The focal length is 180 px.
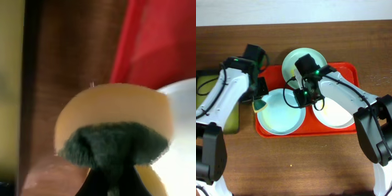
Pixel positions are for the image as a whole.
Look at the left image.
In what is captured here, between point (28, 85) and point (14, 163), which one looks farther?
point (14, 163)

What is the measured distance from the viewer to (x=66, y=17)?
14.8cm

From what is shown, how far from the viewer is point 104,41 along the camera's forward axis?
0.152 m

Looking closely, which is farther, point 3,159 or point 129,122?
point 3,159

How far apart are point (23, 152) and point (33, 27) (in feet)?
0.408

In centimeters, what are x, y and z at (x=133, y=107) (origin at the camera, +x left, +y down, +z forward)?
(-1.5, 0.4, 7.2)

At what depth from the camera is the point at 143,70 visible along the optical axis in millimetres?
154

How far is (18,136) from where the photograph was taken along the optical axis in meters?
0.186

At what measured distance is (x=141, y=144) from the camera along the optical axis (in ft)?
0.238

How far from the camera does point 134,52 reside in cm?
15.0

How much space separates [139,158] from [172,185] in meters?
0.139

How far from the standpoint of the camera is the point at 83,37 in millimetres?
152

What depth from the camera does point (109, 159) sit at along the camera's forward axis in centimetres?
7.3

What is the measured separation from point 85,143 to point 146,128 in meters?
0.026

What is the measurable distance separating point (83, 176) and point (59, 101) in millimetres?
92

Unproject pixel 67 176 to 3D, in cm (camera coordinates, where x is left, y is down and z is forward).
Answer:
(3.3, 8.8, 20.1)

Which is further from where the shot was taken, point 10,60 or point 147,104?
point 10,60
